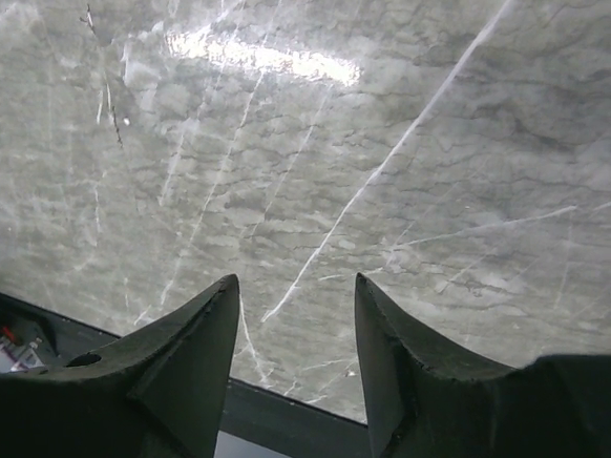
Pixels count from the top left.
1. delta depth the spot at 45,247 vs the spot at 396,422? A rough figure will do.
Something like 29 centimeters.
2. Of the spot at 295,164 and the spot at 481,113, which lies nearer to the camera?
The spot at 481,113, by the look of it.
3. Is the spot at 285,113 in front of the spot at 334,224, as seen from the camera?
yep
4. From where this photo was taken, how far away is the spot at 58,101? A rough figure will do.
26 centimeters, roughly.
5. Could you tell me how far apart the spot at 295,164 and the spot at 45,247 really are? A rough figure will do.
Just about 27 centimeters.
